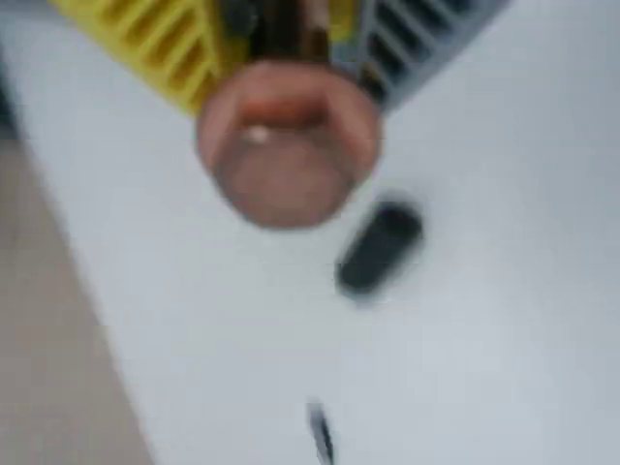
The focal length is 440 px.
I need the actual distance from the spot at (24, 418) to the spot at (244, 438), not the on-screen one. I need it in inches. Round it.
4

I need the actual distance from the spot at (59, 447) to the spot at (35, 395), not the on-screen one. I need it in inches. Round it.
1

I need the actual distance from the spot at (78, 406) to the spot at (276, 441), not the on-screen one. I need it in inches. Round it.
4

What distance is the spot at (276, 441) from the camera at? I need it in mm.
244

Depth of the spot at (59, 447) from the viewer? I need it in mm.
196

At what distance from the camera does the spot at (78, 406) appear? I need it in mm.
209

